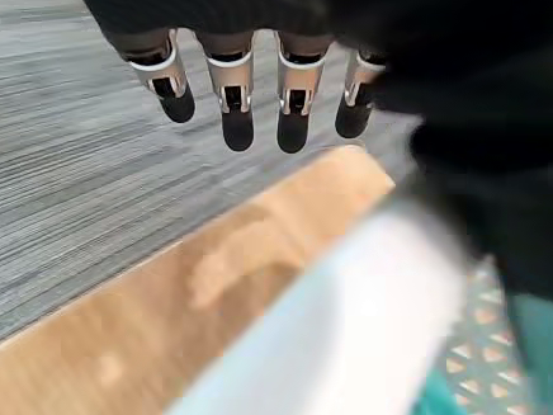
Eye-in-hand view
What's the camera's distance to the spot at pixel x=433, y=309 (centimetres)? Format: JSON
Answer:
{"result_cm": 6.3}
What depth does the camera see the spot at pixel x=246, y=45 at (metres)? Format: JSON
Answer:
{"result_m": 0.117}
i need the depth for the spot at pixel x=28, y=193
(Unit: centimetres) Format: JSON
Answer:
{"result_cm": 56.2}
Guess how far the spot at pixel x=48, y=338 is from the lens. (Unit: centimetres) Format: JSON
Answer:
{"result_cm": 14.9}
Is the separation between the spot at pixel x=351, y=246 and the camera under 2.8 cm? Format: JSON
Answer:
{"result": false}
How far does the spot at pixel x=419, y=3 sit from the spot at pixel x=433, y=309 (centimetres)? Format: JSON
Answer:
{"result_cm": 4.4}
